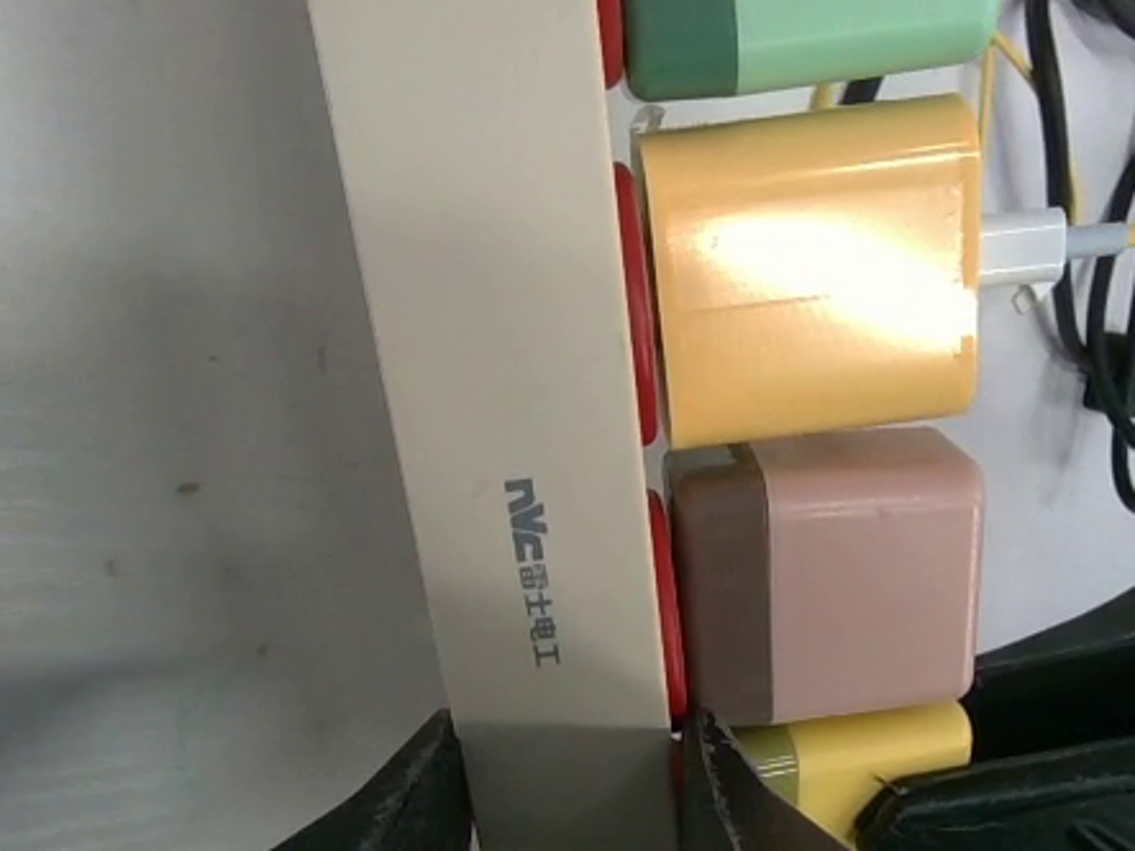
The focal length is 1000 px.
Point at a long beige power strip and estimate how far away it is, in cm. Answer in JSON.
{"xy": [457, 44], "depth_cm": 10.2}
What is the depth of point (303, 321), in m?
0.158
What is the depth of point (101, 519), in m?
0.143
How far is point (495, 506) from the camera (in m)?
0.119
